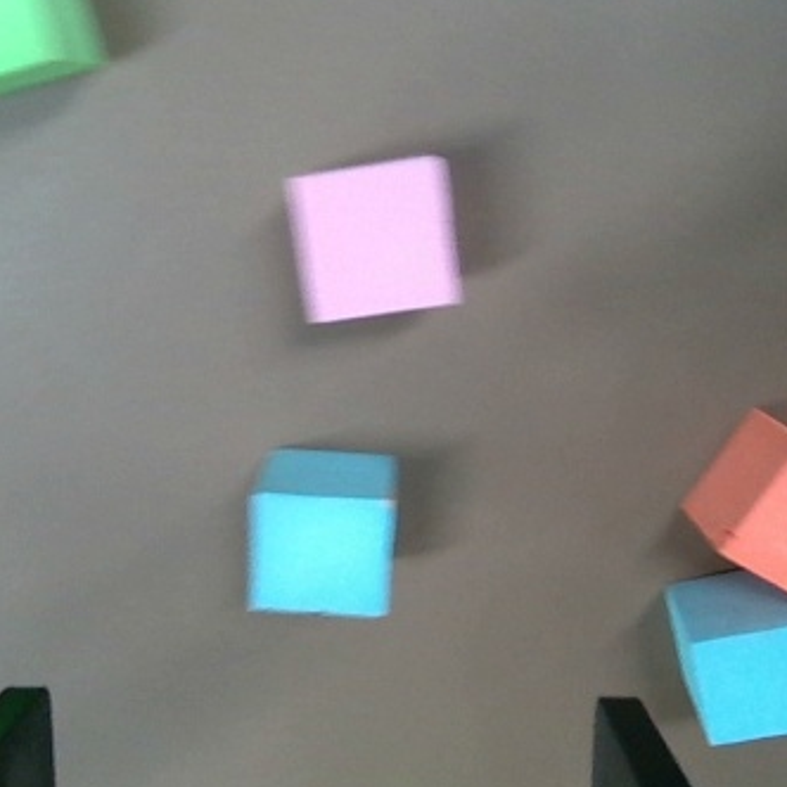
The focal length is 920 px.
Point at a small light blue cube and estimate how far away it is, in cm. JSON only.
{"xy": [323, 503], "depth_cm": 41.1}
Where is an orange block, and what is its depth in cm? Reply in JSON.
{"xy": [778, 503], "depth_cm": 40.8}
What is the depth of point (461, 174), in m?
0.427
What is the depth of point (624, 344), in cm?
44.8
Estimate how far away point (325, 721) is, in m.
0.512
